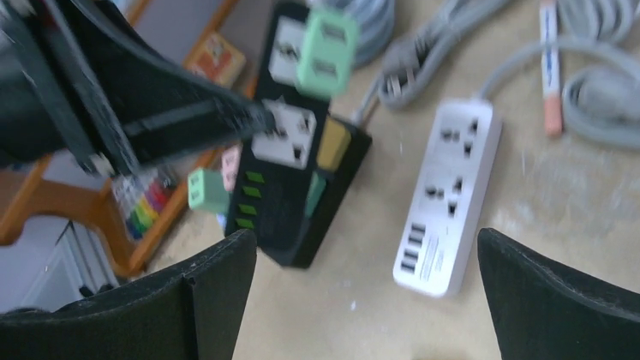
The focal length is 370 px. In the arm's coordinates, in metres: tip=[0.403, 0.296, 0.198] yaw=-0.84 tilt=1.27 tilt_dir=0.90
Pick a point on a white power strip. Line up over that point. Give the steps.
White power strip: pixel (437, 238)
Going straight down, the gripper lands at: (478, 278)
Error right in the image ≈ -0.022 m
Error up in the image ≈ 0.029 m
Image right, in the arm's axes = (cos(yaw), sin(yaw)) = (cos(-0.84), sin(-0.84)) = (0.667, -0.745)
Image up, in the arm's axes = (-sin(yaw), cos(yaw)) = (0.745, 0.667)
Move = error right × image right + error up × image up = -0.022 × (0.667, -0.745) + 0.029 × (0.745, 0.667) = (0.007, 0.036) m
New position = tip + move = (0.403, 0.296) + (0.007, 0.036) = (0.410, 0.332) m
Length of the move = √(0.007² + 0.036²) = 0.037 m
Lined up to begin with (within 0.02 m)? 0.037 ≥ 0.02, so no
